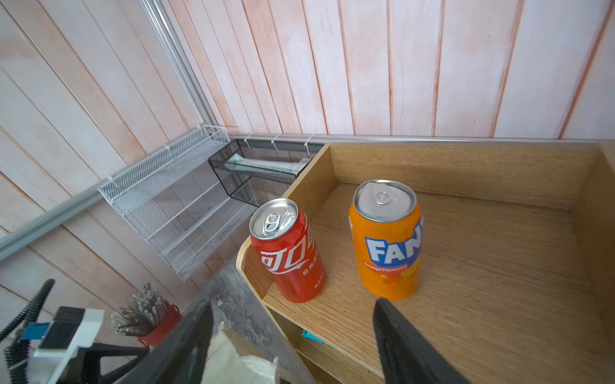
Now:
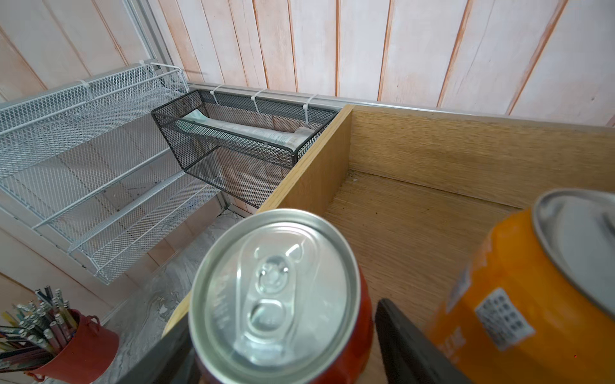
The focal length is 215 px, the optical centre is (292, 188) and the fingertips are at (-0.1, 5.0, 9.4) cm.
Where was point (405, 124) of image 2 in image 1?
[360, 150]
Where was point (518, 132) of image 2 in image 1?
[417, 149]
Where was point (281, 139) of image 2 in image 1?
[291, 167]
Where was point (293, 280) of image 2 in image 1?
[279, 217]
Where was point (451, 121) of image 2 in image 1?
[383, 147]
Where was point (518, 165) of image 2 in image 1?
[425, 168]
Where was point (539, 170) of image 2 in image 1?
[437, 169]
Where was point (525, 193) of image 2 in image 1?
[436, 184]
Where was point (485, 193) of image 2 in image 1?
[417, 187]
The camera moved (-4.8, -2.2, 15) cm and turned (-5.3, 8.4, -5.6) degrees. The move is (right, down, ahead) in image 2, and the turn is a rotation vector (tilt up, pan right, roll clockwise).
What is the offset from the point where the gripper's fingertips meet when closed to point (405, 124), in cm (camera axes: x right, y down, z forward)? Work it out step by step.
In image 1: (360, 150)
Lens distortion: small
Corrected for the turn = (360, 150) rotated by (5.3, -8.4, 5.6) degrees = (332, 136)
Shift in x = 332 − 405 = -73 px
Pixels from centre = 332 − 292 = 40 px
Depth = (focal length × move right − pixels from centre × move ahead) / shift = (215 × (-4.8) − 40 × 15) / (-73) = (-1032 − 600) / (-73) = -1632 / (-73) = 22.4 cm
Right of the camera ≈ 11.9 cm
Down from the camera ≈ -6.3 cm
From the fingertips = (right, down, depth) − fingertips = (11.9, -6.3, 22.4) − (-0.1, 5.0, 9.4) = (12.0, -11.3, 13.0) cm
Between the fingers? no
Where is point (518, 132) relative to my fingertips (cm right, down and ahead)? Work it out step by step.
In image 1: (417, 149)
Lens distortion: small
Corrected for the turn = (417, 149) rotated by (5.3, -8.4, 5.6) degrees = (384, 142)
Shift in x = 384 − 518 = -134 px
Pixels from centre = 384 − 292 = 92 px
Depth = (focal length × move right − pixels from centre × move ahead) / shift = (215 × (-4.8) − 92 × 15) / (-134) = (-1032 − 1380) / (-134) = -2412 / (-134) = 18.0 cm
Right of the camera ≈ 19.0 cm
Down from the camera ≈ -4.4 cm
From the fingertips = (right, down, depth) − fingertips = (19.0, -4.4, 18.0) − (-0.1, 5.0, 9.4) = (19.1, -9.4, 8.6) cm
Between the fingers? no
